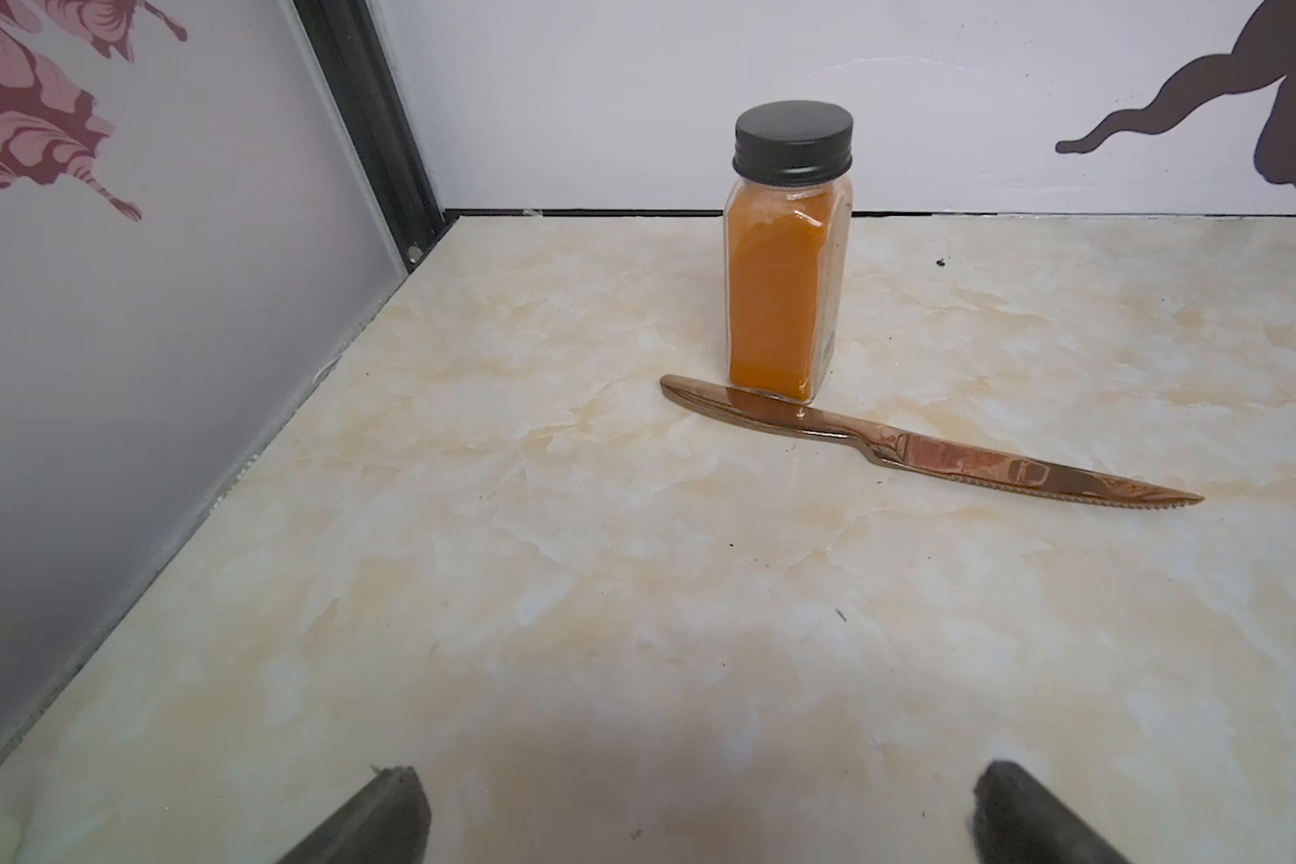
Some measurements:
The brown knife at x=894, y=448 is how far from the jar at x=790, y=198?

10.2 centimeters

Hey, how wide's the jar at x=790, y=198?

4.7 centimeters

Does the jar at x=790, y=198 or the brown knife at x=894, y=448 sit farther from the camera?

the brown knife

